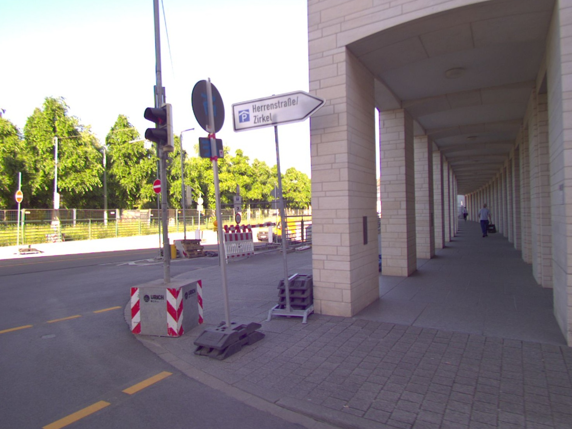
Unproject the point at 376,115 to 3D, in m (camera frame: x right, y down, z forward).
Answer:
(1.47, -1.58, 6.49)

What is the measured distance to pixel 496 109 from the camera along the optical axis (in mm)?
9730

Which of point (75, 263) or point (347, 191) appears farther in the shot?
point (75, 263)

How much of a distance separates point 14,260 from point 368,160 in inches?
745

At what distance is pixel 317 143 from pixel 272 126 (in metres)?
0.70

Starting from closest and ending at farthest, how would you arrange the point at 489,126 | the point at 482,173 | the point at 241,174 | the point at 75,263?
the point at 489,126 < the point at 75,263 < the point at 482,173 < the point at 241,174

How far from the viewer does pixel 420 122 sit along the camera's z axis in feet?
35.6

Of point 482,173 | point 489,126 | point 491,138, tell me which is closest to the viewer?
point 489,126

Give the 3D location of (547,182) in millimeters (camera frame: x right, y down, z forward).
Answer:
(4598, -558, 7326)

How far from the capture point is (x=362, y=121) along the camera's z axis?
5799 mm

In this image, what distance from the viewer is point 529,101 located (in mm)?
8577

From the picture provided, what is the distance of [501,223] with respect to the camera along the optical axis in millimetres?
23981

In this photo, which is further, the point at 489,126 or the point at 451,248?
the point at 451,248

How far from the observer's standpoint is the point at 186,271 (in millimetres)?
11588

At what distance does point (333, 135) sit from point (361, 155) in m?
0.61

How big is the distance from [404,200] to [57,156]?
2849cm

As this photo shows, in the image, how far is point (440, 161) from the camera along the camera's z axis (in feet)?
49.6

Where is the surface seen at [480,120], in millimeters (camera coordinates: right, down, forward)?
(5183, -2448, 10875)

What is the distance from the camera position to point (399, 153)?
28.9 ft

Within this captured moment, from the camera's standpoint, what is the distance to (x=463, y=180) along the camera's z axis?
102 ft

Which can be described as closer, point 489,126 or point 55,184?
point 489,126

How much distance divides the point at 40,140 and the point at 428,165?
27.3 meters

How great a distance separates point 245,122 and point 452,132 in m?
8.69
